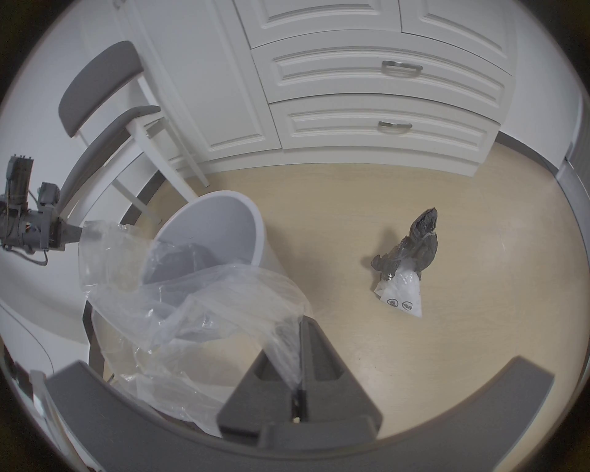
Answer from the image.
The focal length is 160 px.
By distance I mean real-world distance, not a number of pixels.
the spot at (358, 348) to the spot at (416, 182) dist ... 54.3 cm
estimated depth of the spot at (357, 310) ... 31.8 cm
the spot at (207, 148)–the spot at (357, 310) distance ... 83.7 cm
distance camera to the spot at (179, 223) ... 25.3 cm
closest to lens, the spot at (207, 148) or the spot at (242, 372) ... the spot at (242, 372)
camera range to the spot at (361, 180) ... 51.4 cm
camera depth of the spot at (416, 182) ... 45.9 cm
